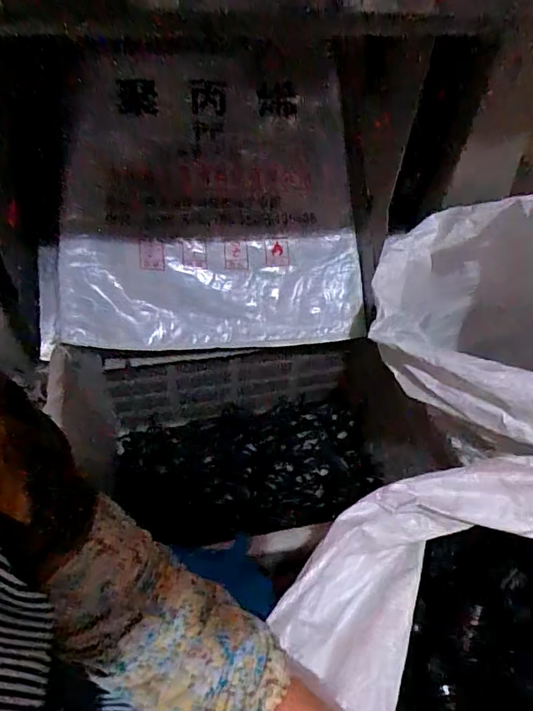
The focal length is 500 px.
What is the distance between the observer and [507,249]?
0.736 metres

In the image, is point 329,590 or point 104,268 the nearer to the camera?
point 329,590

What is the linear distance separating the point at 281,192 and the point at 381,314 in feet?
1.596

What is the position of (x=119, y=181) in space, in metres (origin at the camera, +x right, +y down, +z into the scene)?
(-0.281, -0.334, 0.951)

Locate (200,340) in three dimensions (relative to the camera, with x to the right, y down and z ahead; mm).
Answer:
(-123, -28, 925)

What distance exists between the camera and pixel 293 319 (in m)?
0.958

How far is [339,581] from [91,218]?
78.9 centimetres

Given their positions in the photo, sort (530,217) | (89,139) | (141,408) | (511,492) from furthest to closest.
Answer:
(141,408) > (89,139) > (530,217) > (511,492)

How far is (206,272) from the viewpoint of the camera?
3.124 ft

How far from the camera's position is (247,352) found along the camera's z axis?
0.943 metres

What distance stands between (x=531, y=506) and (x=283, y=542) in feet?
1.076

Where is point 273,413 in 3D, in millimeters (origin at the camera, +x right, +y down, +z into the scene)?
(16, 126, 1076)

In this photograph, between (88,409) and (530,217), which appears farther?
(88,409)

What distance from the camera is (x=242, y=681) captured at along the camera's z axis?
1.208 ft

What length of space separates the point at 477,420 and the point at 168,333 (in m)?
0.549

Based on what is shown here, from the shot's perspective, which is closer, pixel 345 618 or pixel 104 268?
pixel 345 618

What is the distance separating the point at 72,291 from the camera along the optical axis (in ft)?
2.969

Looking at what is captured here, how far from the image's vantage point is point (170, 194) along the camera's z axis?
970mm

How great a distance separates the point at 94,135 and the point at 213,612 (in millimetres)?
843

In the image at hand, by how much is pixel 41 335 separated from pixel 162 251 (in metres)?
0.275

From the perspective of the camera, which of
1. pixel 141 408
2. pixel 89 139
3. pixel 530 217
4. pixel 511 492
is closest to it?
pixel 511 492

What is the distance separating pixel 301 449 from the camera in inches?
42.31

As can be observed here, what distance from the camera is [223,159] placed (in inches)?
41.24
